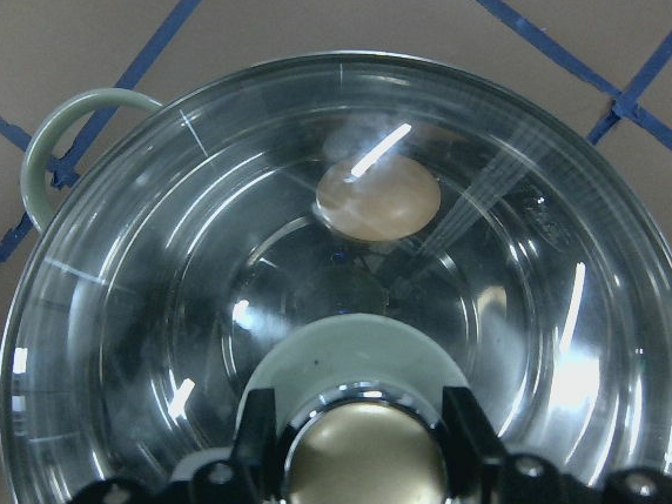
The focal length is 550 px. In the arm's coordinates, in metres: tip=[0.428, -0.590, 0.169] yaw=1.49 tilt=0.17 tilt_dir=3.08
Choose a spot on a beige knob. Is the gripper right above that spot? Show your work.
Beige knob: pixel (362, 457)
Spot straight below the gripper: (357, 418)
Error right in the image ≈ -0.001 m
Error up in the image ≈ -0.001 m
Image right, in the arm's axes = (cos(yaw), sin(yaw)) = (cos(1.49), sin(1.49)) = (0.081, 0.997)
Image up, in the arm's axes = (-sin(yaw), cos(yaw)) = (-0.997, 0.081)
Move = error right · image right + error up · image up = -0.001 · (0.081, 0.997) + (-0.001) · (-0.997, 0.081) = (0.001, -0.001) m
New position = tip + move = (0.428, -0.590) + (0.001, -0.001) = (0.429, -0.591) m
Length of the move = √(0.001² + (-0.001)²) = 0.001 m
Lined up (within 0.02 m)? 0.001 < 0.02, so yes
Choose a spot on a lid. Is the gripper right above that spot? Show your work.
Lid: pixel (150, 294)
Spot straight below the gripper: (357, 418)
Error right in the image ≈ -0.084 m
Error up in the image ≈ 0.033 m
Image right, in the arm's axes = (cos(yaw), sin(yaw)) = (cos(1.49), sin(1.49)) = (0.081, 0.997)
Image up, in the arm's axes = (-sin(yaw), cos(yaw)) = (-0.997, 0.081)
Move = error right · image right + error up · image up = -0.084 · (0.081, 0.997) + 0.033 · (-0.997, 0.081) = (-0.040, -0.081) m
New position = tip + move = (0.428, -0.590) + (-0.040, -0.081) = (0.388, -0.671) m
Length of the move = √((-0.040)² + (-0.081)²) = 0.090 m
Lined up (within 0.02 m)? 0.090 ≥ 0.02, so no
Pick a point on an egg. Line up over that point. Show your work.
Egg: pixel (376, 196)
Spot straight below the gripper: (357, 418)
Error right in the image ≈ 0.017 m
Error up in the image ≈ 0.076 m
Image right, in the arm's axes = (cos(yaw), sin(yaw)) = (cos(1.49), sin(1.49)) = (0.081, 0.997)
Image up, in the arm's axes = (-sin(yaw), cos(yaw)) = (-0.997, 0.081)
Move = error right · image right + error up · image up = 0.017 · (0.081, 0.997) + 0.076 · (-0.997, 0.081) = (-0.074, 0.023) m
New position = tip + move = (0.428, -0.590) + (-0.074, 0.023) = (0.354, -0.567) m
Length of the move = √((-0.074)² + 0.023²) = 0.077 m
Lined up to begin with (within 0.02 m)? 0.077 ≥ 0.02, so no
